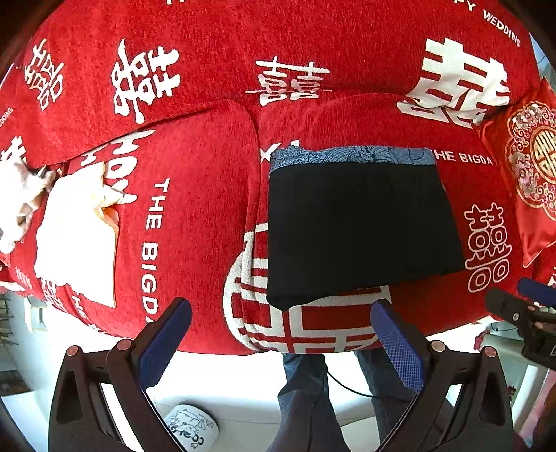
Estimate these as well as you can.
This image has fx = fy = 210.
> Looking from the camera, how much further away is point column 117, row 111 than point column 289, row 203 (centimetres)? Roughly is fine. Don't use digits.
Seven centimetres
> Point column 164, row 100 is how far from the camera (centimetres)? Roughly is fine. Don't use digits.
Thirty-six centimetres
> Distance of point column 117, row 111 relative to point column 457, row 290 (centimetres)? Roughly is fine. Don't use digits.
Eighty-one centimetres
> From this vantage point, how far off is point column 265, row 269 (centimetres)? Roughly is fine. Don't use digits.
Thirty-three centimetres
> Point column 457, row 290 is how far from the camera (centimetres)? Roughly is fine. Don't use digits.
Twenty-eight centimetres
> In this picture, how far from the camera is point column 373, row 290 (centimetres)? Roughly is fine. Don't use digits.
Twenty-nine centimetres
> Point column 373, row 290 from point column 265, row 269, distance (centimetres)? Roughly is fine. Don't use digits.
Seventeen centimetres
